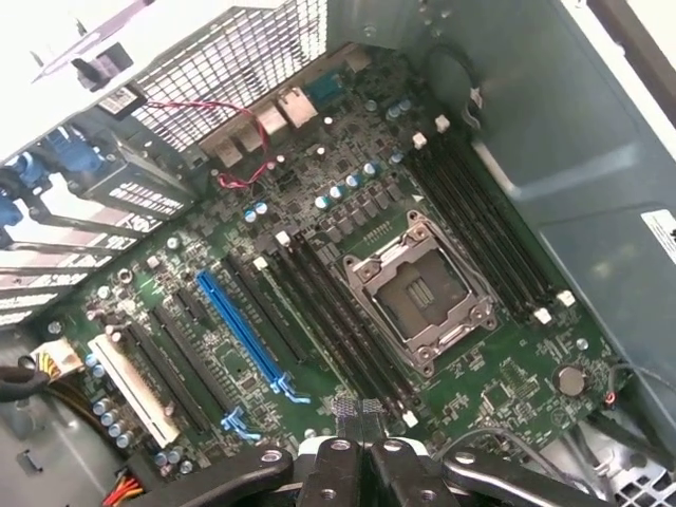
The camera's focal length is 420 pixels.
Is there a CPU socket in this image?
=> yes
Camera distance of the spot at pixel x=646, y=37? Reply in plain English.
=> Somewhere near 15.2 centimeters.
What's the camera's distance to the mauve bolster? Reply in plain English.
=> I can't spot any mauve bolster.
Report the depth value at the spot at pixel x=54, y=16. Reply in plain English.
=> Roughly 29.7 centimeters.
